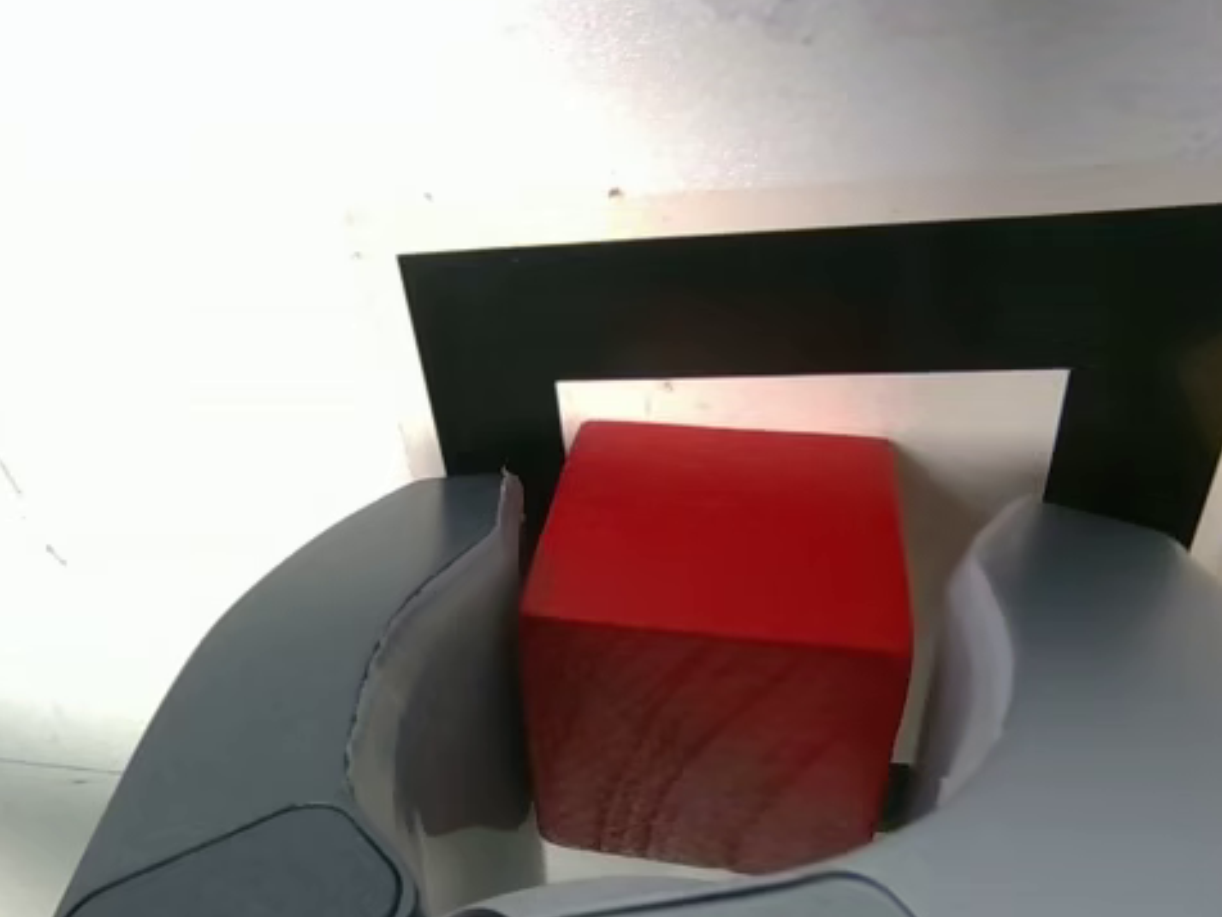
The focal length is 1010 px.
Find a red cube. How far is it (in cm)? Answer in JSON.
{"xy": [714, 615], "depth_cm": 10.3}
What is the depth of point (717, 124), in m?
0.107
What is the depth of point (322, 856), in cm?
7.2
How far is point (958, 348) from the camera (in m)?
0.116
